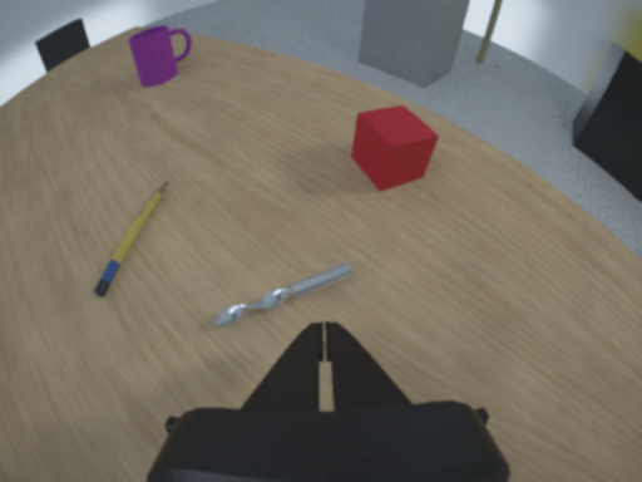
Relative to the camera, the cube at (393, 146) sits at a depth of 22.9 cm.
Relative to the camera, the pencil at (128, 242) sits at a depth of 22.1 cm.
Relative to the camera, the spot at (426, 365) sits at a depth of 18.5 cm.
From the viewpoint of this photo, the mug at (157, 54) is 35.9 cm away.
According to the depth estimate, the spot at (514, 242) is 24.8 cm from the camera.
